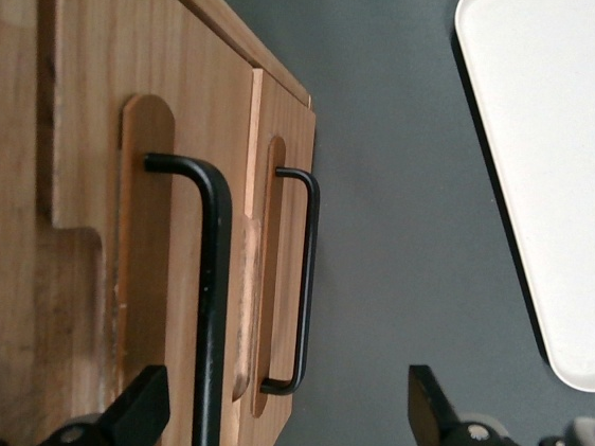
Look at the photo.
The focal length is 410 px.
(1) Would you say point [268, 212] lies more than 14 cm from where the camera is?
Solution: yes
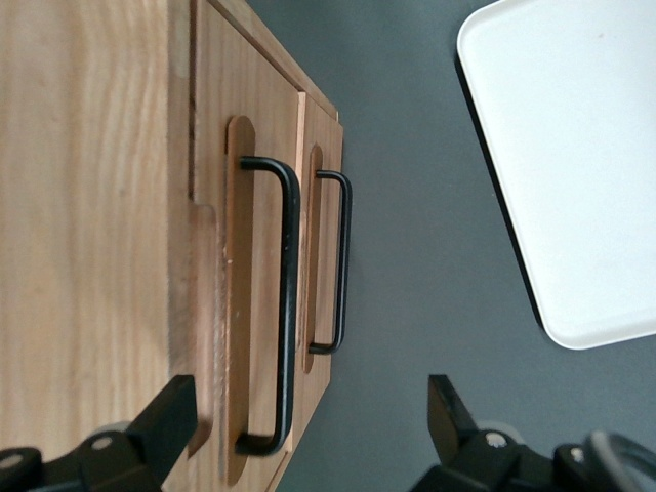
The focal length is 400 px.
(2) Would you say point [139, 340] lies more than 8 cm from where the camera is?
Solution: yes
